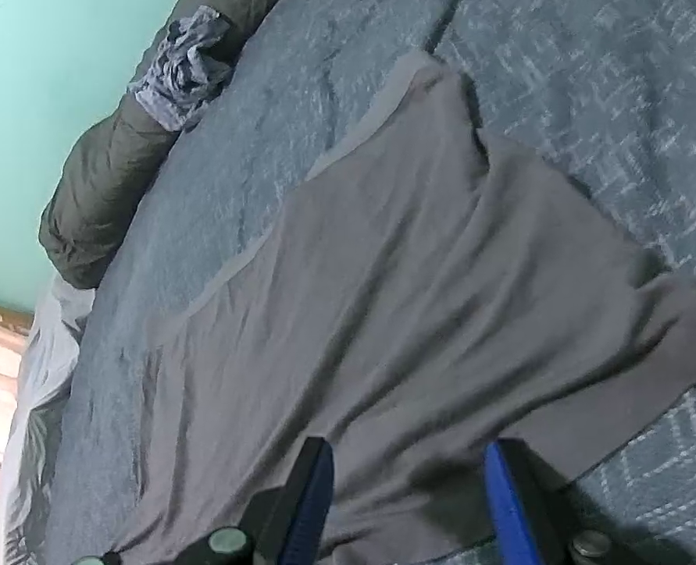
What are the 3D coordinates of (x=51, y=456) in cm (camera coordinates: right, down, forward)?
(-74.9, 40.2, 97.2)

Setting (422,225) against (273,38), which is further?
(273,38)

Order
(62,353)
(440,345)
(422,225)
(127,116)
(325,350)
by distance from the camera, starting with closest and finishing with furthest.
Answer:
(440,345), (422,225), (325,350), (127,116), (62,353)

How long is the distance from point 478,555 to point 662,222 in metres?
0.103

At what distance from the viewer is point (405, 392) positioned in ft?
0.517

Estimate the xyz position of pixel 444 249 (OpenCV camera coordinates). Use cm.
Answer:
(3.4, -1.2, 16.7)

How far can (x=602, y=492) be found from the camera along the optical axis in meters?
0.089

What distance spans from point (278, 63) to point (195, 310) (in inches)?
14.22

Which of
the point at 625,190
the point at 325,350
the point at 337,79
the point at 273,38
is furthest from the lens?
the point at 273,38

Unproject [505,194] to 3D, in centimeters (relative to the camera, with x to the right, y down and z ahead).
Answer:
(5.2, -3.0, 15.5)

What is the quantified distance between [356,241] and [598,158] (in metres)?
0.111

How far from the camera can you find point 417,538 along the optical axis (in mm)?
128

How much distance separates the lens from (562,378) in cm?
11.2

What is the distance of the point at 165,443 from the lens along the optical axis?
0.347 meters

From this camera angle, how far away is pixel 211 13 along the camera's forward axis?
0.764m

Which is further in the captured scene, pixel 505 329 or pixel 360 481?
pixel 360 481

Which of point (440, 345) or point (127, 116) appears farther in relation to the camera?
point (127, 116)

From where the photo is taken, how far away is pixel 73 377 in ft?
3.591

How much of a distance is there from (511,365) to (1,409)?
2.148 m

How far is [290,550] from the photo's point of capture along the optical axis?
7.9cm

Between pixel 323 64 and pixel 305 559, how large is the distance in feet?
1.293

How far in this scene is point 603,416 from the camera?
98mm
